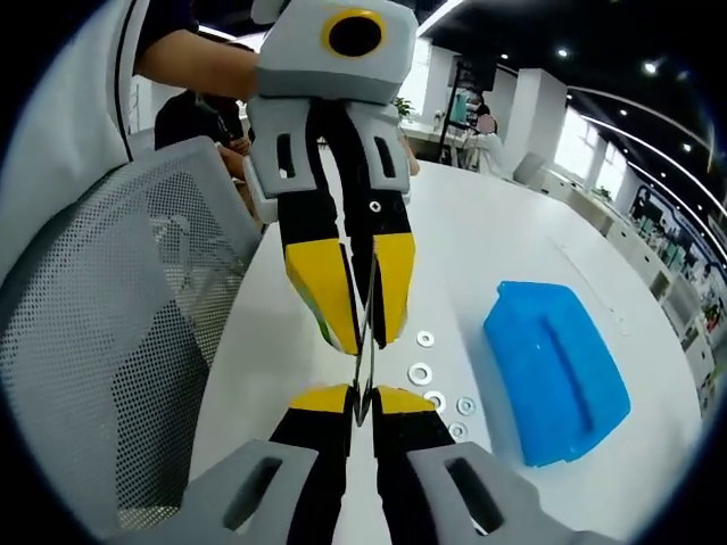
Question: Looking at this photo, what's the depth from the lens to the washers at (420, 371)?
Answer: 179mm

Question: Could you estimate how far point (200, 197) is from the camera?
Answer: 224mm

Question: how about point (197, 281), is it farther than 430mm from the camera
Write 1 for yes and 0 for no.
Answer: 0

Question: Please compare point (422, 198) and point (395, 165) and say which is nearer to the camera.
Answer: point (395, 165)

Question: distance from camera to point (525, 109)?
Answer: 2641mm

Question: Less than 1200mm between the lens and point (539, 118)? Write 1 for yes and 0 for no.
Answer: 0

